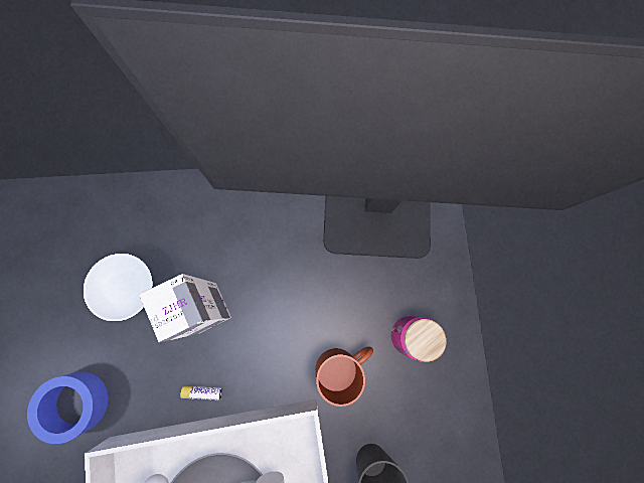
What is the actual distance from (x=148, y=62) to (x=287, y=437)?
629mm

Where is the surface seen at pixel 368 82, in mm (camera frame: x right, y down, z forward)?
(40, -136, 304)

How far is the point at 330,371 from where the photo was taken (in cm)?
67.9

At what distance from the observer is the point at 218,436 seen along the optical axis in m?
0.652

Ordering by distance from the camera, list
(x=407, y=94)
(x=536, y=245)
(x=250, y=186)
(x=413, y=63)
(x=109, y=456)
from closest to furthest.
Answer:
(x=413, y=63)
(x=407, y=94)
(x=250, y=186)
(x=109, y=456)
(x=536, y=245)

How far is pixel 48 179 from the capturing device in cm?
73.1

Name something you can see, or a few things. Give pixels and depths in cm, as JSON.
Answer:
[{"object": "bowl", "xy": [117, 287], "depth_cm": 69.2}, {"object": "cup", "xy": [377, 471], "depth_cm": 65.1}, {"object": "mug", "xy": [341, 375], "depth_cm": 67.9}, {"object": "monitor", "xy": [383, 111], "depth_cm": 34.7}]

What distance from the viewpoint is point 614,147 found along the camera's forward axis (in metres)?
0.394

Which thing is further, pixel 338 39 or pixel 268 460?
pixel 268 460

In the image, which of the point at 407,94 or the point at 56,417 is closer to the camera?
the point at 407,94

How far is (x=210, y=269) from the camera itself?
71.0 centimetres

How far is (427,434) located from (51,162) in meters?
1.834

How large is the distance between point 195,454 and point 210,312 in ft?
0.948

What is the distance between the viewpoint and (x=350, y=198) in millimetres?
739

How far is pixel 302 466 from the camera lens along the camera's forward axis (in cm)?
64.8

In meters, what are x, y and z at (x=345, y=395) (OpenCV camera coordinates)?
(0.042, 0.273, 0.628)

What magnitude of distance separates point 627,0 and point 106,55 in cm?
268.9

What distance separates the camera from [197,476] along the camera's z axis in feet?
2.060
